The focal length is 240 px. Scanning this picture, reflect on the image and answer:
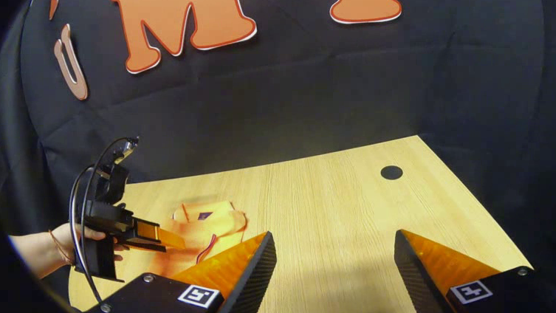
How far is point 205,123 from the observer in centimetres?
62.2

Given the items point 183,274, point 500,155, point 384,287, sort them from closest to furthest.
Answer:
point 183,274 < point 384,287 < point 500,155

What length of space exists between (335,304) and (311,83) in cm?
51.9

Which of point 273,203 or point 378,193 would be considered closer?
point 378,193

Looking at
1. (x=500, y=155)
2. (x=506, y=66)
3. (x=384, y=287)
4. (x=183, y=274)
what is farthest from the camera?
(x=500, y=155)

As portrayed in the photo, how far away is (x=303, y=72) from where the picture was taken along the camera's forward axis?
0.51 meters

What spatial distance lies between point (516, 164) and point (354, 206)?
0.67 m

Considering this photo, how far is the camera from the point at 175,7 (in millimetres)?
402

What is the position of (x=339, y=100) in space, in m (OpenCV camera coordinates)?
(0.150, -0.159, 0.557)

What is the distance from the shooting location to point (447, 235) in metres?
0.32

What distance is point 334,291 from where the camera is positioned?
0.32 meters

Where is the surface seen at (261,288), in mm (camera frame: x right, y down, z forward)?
(-14, 86, 118)

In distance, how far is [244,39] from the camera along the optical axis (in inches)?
18.20

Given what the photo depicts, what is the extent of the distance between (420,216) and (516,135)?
0.53 metres

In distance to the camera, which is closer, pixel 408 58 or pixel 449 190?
pixel 449 190

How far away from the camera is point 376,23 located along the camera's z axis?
415mm

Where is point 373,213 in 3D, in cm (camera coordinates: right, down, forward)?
(18.7, 13.5, 43.5)

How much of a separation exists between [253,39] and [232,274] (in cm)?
50.6

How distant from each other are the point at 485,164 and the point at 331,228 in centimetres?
60.7

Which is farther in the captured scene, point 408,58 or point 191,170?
point 191,170

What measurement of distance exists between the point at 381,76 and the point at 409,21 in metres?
0.18

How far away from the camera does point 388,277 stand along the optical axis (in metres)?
0.30

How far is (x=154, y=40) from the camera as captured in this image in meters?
0.46
